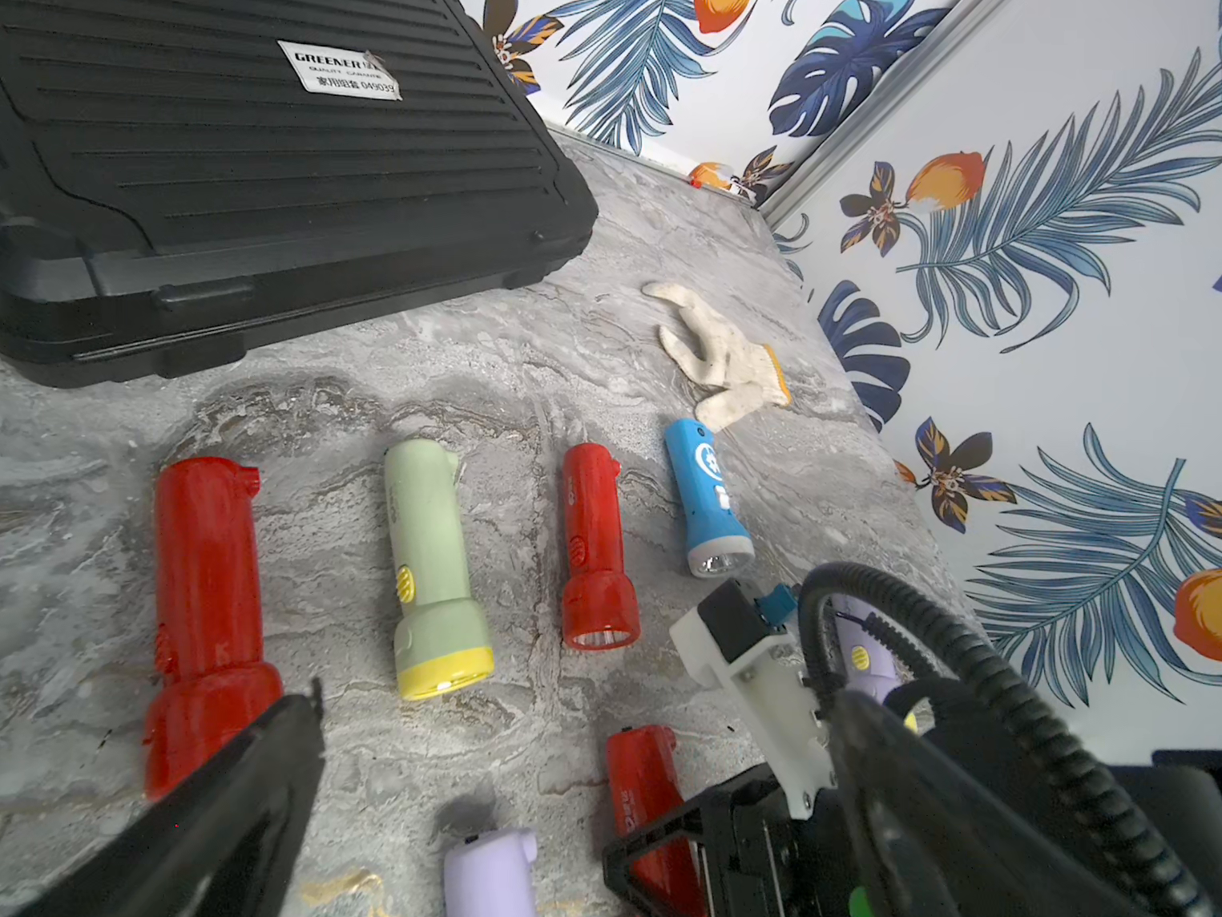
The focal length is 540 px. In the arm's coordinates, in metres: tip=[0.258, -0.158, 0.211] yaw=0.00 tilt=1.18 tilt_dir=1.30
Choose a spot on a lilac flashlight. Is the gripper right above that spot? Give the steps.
Lilac flashlight: at (490, 896)
Spot straight below the gripper: (328, 795)
Error right in the picture ≈ 0.066 m
Error up in the picture ≈ -0.033 m
Picture right, in the arm's axes = (cos(yaw), sin(yaw)) = (cos(0.00), sin(0.00)) = (1.000, 0.000)
Picture up, in the arm's axes = (-sin(yaw), cos(yaw)) = (0.000, 1.000)
Move = error right × picture right + error up × picture up = 0.066 × (1.000, 0.000) + (-0.033) × (0.000, 1.000) = (0.066, -0.033) m
Goal = tip + move = (0.258, -0.158) + (0.066, -0.033) = (0.324, -0.191) m
Distance to move = √(0.066² + (-0.033)²) = 0.074 m
Lined up (within 0.02 m)? 0.074 ≥ 0.02, so no
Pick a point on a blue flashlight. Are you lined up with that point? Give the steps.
Blue flashlight: at (719, 549)
Spot straight below the gripper: (328, 795)
Error right in the picture ≈ 0.217 m
Error up in the picture ≈ 0.139 m
Picture right, in the arm's axes = (cos(yaw), sin(yaw)) = (cos(0.00), sin(0.00)) = (1.000, 0.000)
Picture up, in the arm's axes = (-sin(yaw), cos(yaw)) = (0.000, 1.000)
Move = error right × picture right + error up × picture up = 0.217 × (1.000, 0.000) + 0.139 × (0.000, 1.000) = (0.217, 0.139) m
Goal = tip + move = (0.258, -0.158) + (0.217, 0.139) = (0.475, -0.019) m
Distance to move = √(0.217² + 0.139²) = 0.258 m
Lined up (within 0.02 m)? 0.258 ≥ 0.02, so no
